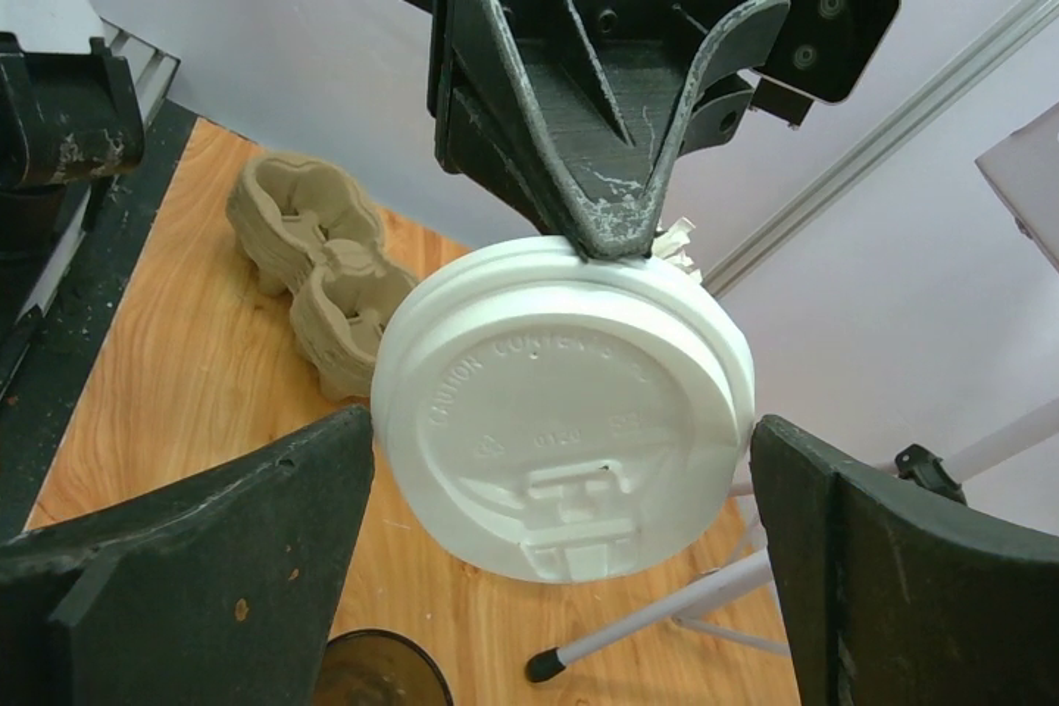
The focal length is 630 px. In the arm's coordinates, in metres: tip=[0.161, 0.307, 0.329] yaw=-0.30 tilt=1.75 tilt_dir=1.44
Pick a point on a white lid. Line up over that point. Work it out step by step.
White lid: at (558, 412)
Spot straight below the gripper: (561, 425)
Error right in the image: about -0.009 m
Error up in the image: about -0.011 m (measured in the arm's xy plane; from this camera angle, the point appears above the landing spot)
Image right, in the arm's axes = (cos(yaw), sin(yaw)) = (cos(-0.30), sin(-0.30)) = (0.955, -0.296)
Image up, in the arm's axes = (-sin(yaw), cos(yaw)) = (0.296, 0.955)
Move = error right * image right + error up * image up = -0.009 * (0.955, -0.296) + (-0.011) * (0.296, 0.955) = (-0.012, -0.008) m
Goal = tip + move = (0.161, 0.307) + (-0.012, -0.008) = (0.149, 0.299) m
Length of the move = sqrt((-0.012)^2 + (-0.008)^2) = 0.014 m
Lined up before the move (within 0.02 m)? 0.014 < 0.02, so yes
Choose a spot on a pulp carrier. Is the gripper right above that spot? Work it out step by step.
Pulp carrier: at (315, 280)
Spot straight below the gripper: (561, 425)
Error right in the image: about -0.066 m
Error up in the image: about 0.291 m
Image right, in the arm's axes = (cos(yaw), sin(yaw)) = (cos(-0.30), sin(-0.30)) = (0.955, -0.296)
Image up, in the arm's axes = (-sin(yaw), cos(yaw)) = (0.296, 0.955)
Move = error right * image right + error up * image up = -0.066 * (0.955, -0.296) + 0.291 * (0.296, 0.955) = (0.023, 0.297) m
Goal = tip + move = (0.161, 0.307) + (0.023, 0.297) = (0.184, 0.604) m
Length of the move = sqrt(0.023^2 + 0.297^2) = 0.298 m
Lined up (within 0.02 m)? 0.298 >= 0.02, so no
